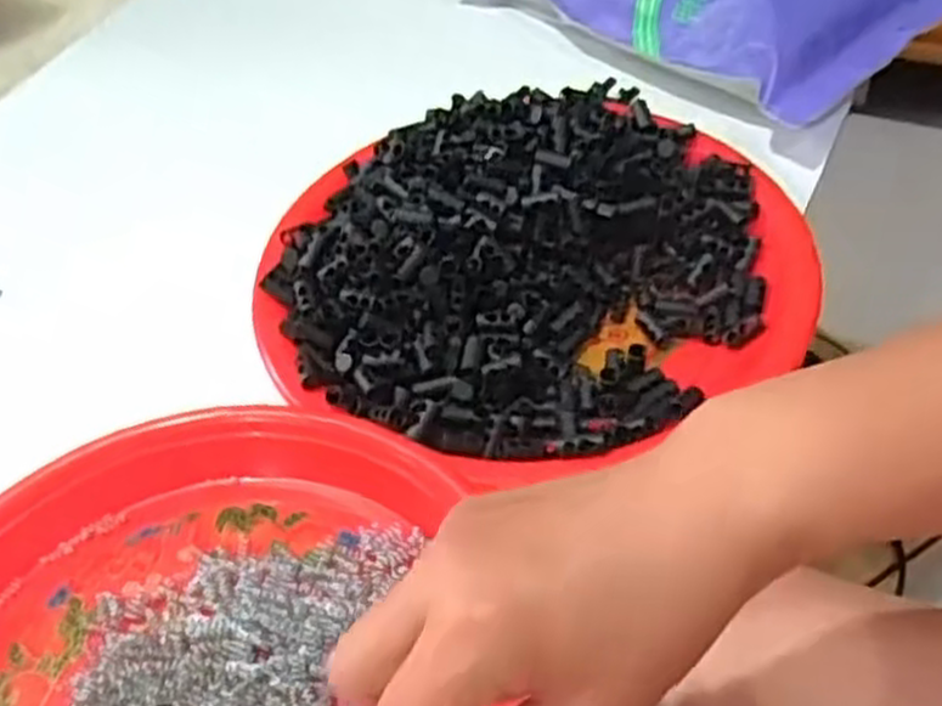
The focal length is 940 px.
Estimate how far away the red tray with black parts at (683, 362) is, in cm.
44.4
